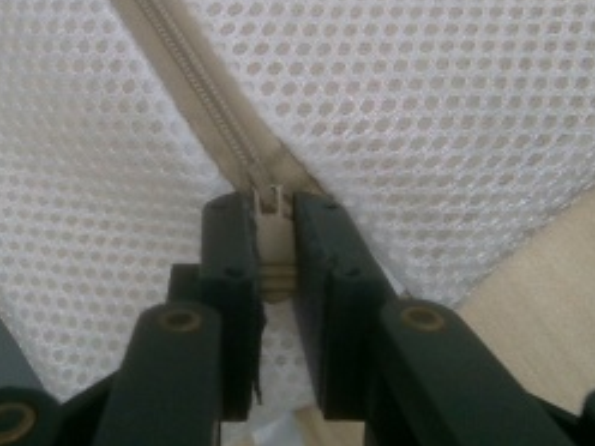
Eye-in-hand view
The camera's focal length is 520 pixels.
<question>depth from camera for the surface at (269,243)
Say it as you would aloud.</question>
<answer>four inches</answer>
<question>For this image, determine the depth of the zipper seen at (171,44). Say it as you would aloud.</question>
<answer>four inches</answer>
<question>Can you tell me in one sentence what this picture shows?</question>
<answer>A dark robotic gripper is holding the pull end of a beige zipper on a white mesh fabric.</answer>
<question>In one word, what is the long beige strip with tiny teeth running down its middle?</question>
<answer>Zipper</answer>
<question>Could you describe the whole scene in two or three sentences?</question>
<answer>White mesh fabric full of small holes fills most of the view, with a beige zipper running in from the top. Two dark gripper fingers reach up from the bottom and close around the zipper's pull. A light tan surface shows at the lower right.</answer>
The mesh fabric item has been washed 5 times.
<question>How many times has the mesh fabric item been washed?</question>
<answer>It has been washed 5 times.</answer>
